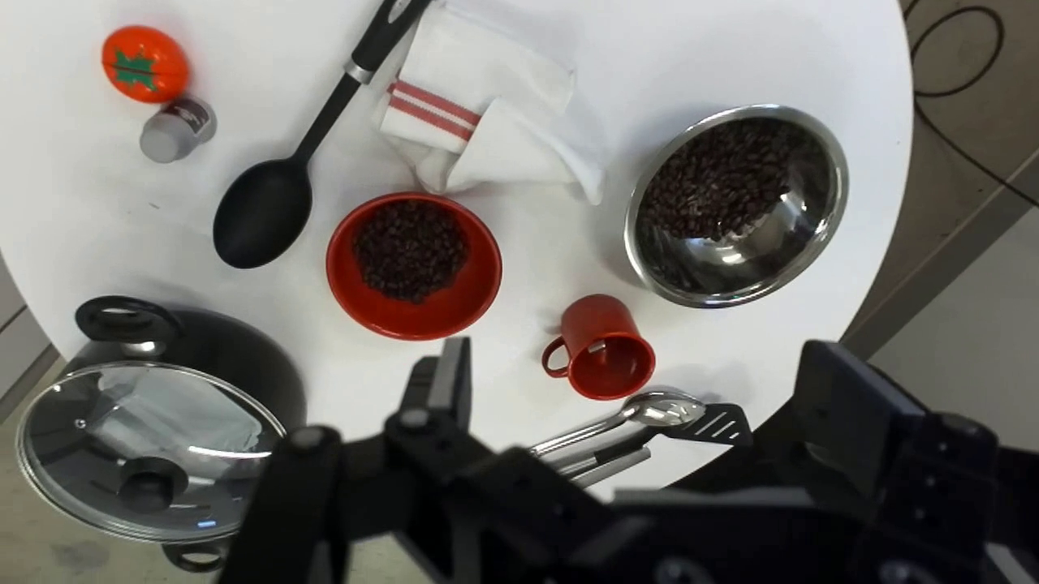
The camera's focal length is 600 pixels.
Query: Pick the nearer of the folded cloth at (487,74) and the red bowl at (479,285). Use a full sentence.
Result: The nearer to the camera, of the folded cloth at (487,74) and the red bowl at (479,285), is the folded cloth.
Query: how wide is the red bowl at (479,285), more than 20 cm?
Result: No
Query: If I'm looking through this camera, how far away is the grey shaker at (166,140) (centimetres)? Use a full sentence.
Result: In camera coordinates, the grey shaker at (166,140) has a depth of 47.7 cm.
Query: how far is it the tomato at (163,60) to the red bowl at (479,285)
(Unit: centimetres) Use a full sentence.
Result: The distance separating the tomato at (163,60) and the red bowl at (479,285) is roughly 32.7 cm.
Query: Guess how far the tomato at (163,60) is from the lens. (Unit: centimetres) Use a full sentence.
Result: The camera sees the tomato at (163,60) at a depth of 47.4 cm.
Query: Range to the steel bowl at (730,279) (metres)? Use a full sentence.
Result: The steel bowl at (730,279) appears at a camera distance of 0.618 m.
